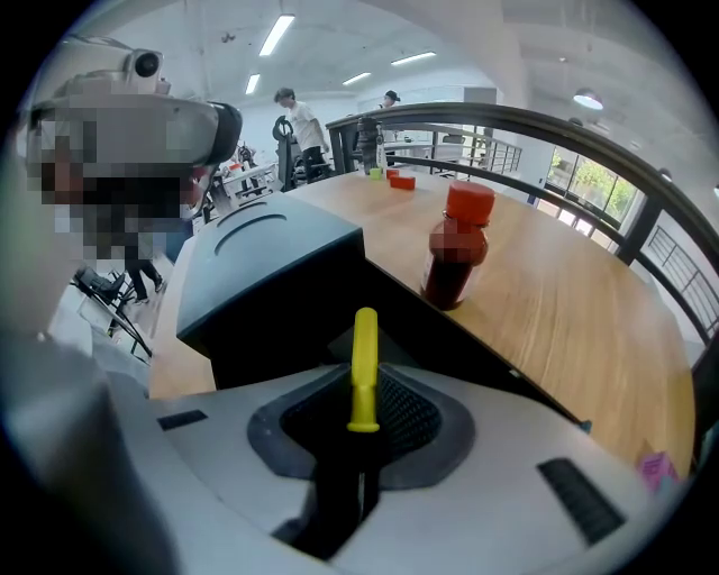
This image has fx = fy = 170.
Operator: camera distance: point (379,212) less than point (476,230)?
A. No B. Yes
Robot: A.
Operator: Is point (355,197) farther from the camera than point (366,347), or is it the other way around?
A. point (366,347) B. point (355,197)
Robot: B.
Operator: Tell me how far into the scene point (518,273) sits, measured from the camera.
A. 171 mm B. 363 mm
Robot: A.
